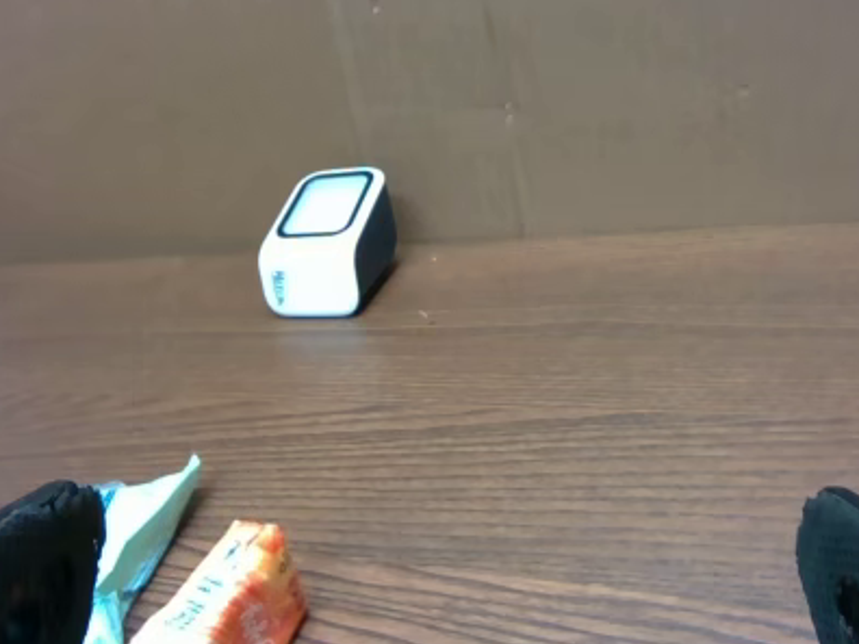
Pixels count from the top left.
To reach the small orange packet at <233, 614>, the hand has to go left.
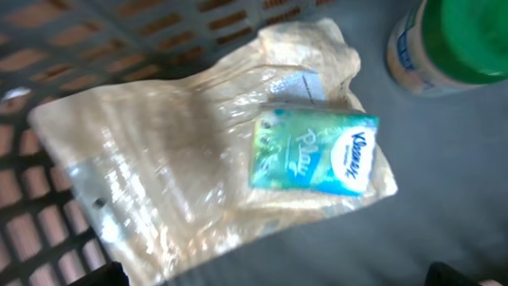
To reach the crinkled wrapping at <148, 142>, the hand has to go left.
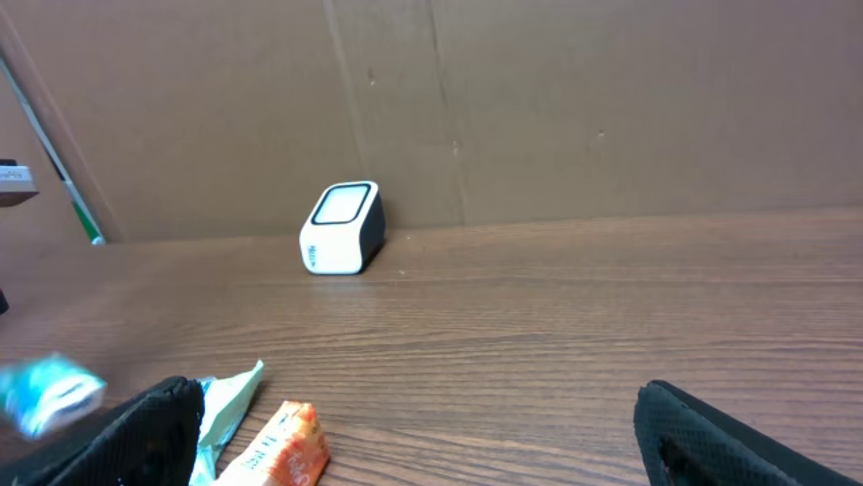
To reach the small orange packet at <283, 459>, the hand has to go left.
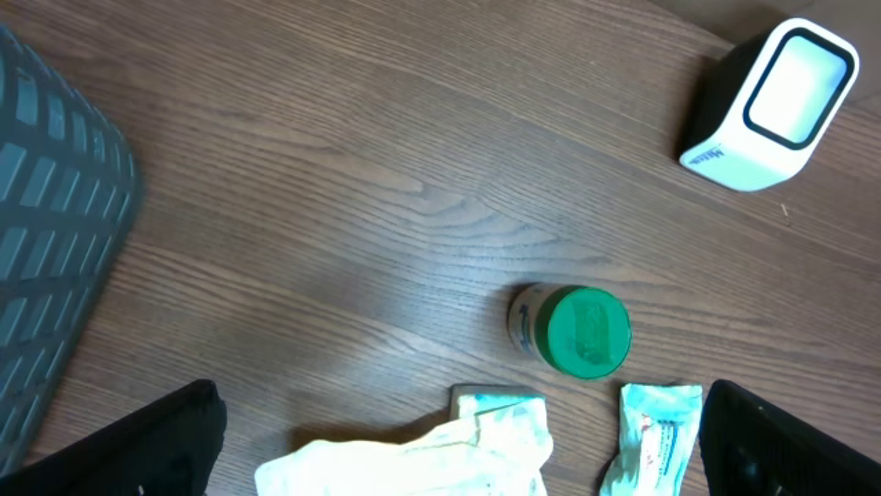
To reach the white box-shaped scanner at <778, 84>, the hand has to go right.
